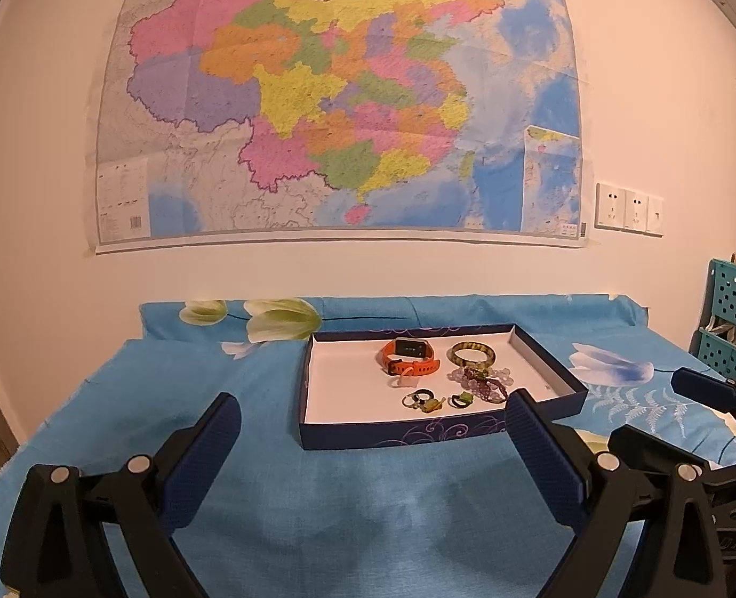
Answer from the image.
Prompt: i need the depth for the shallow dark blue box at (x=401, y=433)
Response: About 26.8 cm.

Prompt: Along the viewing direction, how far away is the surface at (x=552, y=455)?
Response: Maybe 7.0 cm.

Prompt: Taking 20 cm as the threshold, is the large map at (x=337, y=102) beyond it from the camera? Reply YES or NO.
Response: YES.

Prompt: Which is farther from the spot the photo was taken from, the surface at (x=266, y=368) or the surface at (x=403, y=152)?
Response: That would be the surface at (x=403, y=152).

